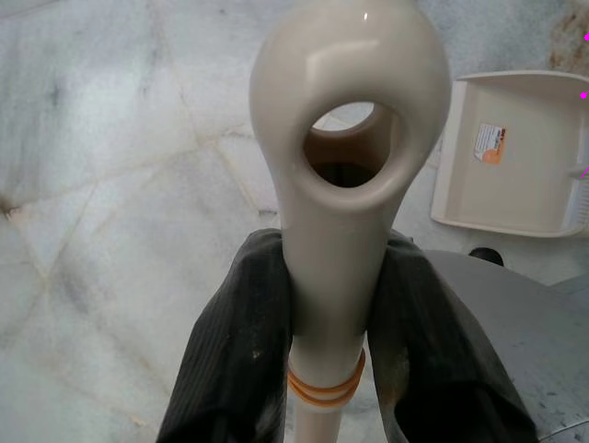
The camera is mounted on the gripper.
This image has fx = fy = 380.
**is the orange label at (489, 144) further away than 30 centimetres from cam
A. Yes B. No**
A

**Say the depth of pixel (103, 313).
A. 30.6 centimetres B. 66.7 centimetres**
B

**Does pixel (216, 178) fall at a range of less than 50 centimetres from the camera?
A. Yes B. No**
B

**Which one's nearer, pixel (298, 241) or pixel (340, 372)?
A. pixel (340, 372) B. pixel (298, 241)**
B

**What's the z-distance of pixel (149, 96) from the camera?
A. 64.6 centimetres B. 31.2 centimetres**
A

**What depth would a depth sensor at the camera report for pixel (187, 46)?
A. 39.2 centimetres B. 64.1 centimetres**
B

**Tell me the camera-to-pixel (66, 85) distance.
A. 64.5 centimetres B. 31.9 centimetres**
A

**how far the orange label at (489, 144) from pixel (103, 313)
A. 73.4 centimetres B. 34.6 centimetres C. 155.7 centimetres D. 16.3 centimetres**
A

